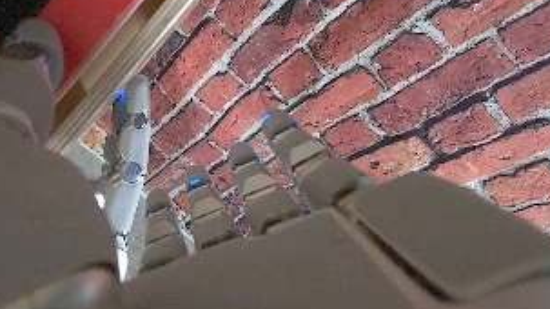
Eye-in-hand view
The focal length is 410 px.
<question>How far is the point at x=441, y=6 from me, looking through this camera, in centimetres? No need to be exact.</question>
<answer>57 cm</answer>
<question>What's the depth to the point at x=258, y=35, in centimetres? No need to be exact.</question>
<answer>66 cm</answer>
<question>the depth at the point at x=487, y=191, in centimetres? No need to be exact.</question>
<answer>73 cm</answer>
